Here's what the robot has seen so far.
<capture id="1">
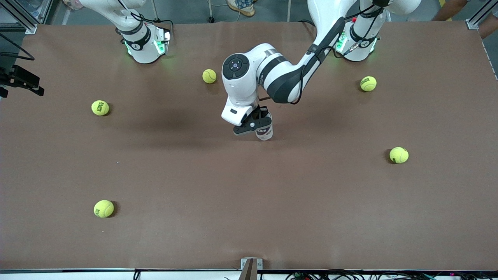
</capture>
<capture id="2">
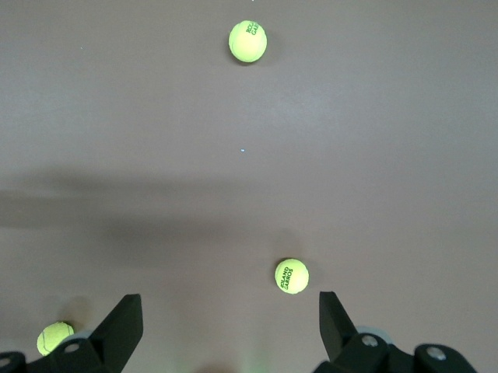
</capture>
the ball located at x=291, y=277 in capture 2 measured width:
6.8 centimetres
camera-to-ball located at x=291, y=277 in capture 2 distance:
58.9 centimetres
